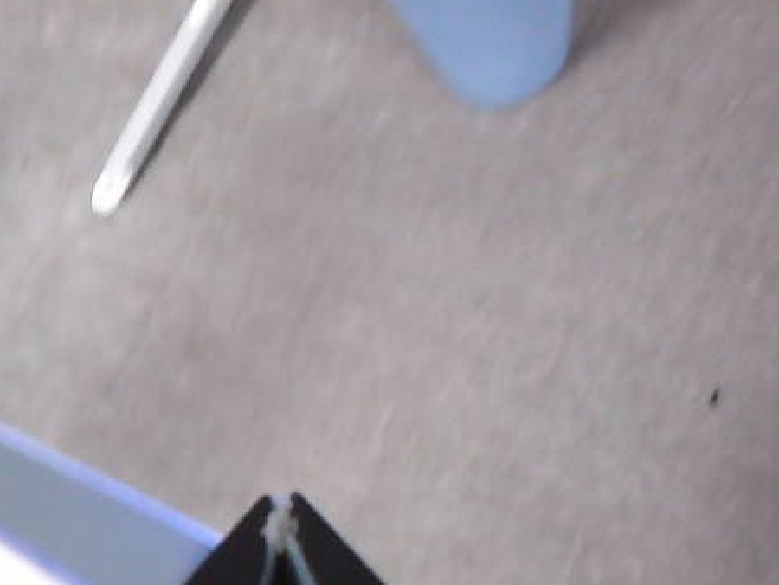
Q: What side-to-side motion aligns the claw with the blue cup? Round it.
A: Should be 7 cm to the right.
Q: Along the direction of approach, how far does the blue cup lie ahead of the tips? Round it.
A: Something like 19 cm.
